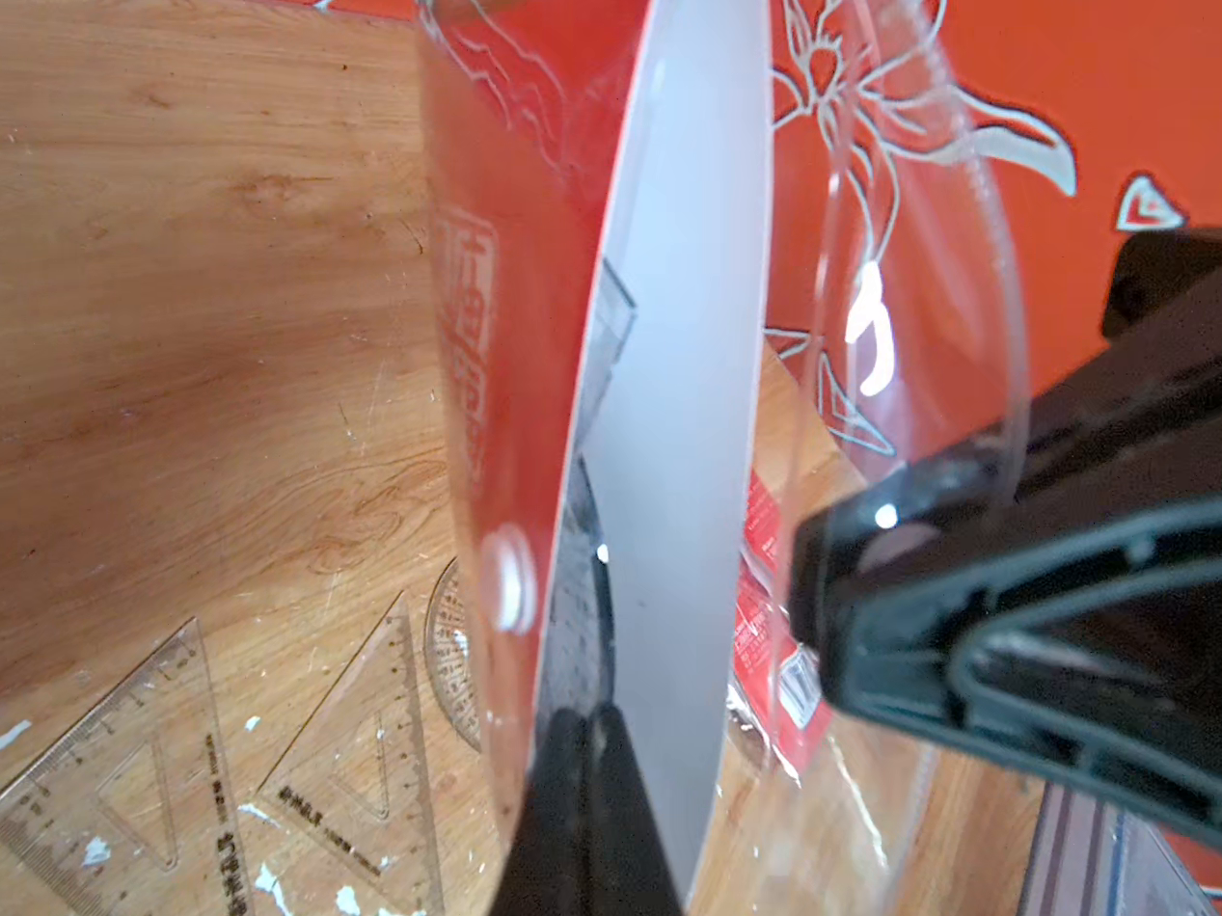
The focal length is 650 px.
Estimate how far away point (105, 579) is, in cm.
23.4
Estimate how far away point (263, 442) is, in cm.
29.0
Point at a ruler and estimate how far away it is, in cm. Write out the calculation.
Location: (119, 813)
Endpoints: (85, 716), (248, 893)
Apparent size = sqrt((248 - 85)^2 + (893 - 716)^2) = 241 px
Real size ≈ 7.6 cm
Depth = focal length * real size / apparent size = 650 * 7.6 / 241 = 20.5 cm
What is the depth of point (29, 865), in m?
0.190
